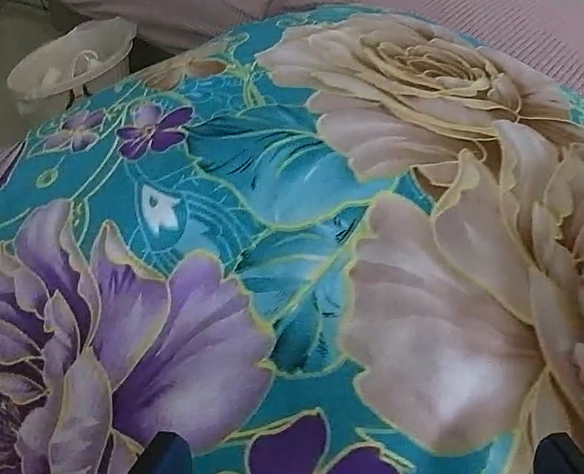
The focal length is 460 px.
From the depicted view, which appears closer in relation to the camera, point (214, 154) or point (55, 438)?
point (55, 438)

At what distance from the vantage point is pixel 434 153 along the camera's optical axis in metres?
0.231

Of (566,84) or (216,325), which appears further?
(566,84)

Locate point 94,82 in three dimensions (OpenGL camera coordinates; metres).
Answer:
(-0.334, 0.267, -0.688)

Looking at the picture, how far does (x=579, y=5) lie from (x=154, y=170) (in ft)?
2.015

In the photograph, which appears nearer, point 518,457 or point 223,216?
point 518,457

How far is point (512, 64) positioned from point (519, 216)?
7.80 inches

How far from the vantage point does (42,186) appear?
215 mm

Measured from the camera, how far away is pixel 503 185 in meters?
0.222

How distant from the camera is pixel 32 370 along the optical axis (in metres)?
0.154

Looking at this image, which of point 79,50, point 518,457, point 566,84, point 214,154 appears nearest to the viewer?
point 518,457

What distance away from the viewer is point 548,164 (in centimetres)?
23.8

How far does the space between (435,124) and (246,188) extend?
11.7 cm

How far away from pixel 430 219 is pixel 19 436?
195mm

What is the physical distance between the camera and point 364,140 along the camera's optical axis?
231 mm

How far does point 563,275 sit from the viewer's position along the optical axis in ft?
0.610

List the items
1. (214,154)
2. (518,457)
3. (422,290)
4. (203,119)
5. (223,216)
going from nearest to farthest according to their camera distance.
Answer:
(518,457) < (422,290) < (223,216) < (214,154) < (203,119)

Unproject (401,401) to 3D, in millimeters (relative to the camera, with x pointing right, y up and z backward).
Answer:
(39, -58, -151)

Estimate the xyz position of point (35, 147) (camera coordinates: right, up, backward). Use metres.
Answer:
(-0.154, 0.059, -0.240)

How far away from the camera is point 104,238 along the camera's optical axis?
0.194 metres

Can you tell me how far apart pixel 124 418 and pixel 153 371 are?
0.070ft

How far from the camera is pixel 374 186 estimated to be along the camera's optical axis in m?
0.210

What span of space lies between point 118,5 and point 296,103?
2.369 ft
